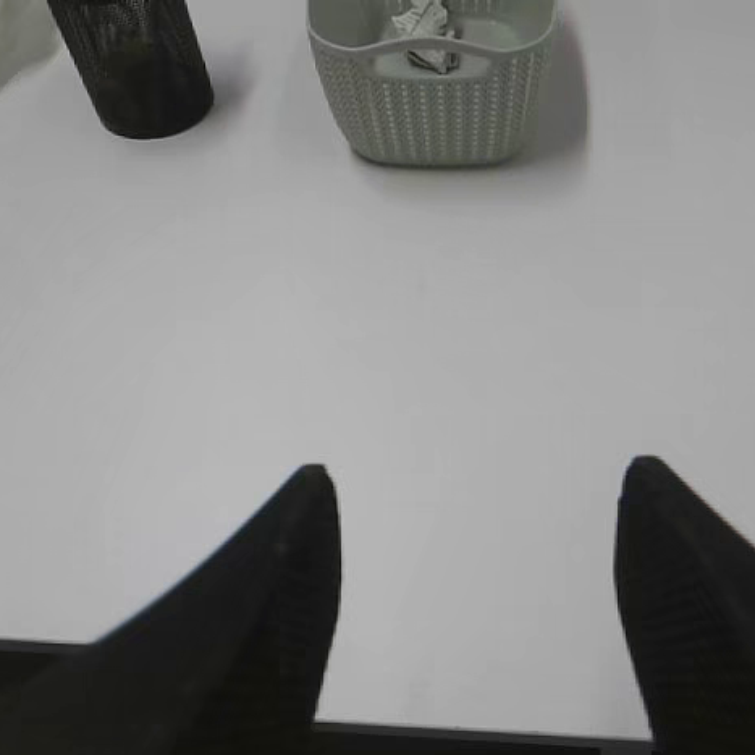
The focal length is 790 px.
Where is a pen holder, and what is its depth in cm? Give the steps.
Pixel: (133, 47)
Edges: (82, 77), (195, 39)
Apparent size = √((195 - 82)² + (77 - 39)²) = 119 px
True size ≈ 7.4 cm
Depth = focal length × true size / apparent size = 790 × 7.4 / 119 = 49.1 cm
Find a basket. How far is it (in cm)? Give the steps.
Pixel: (401, 113)
Edges: (322, 83), (540, 83)
Apparent size = 540 - 322 = 218 px
True size ≈ 12.8 cm
Depth = focal length × true size / apparent size = 790 × 12.8 / 218 = 46.4 cm
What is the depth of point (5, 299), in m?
0.442
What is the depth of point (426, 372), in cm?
41.3
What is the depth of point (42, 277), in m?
0.452
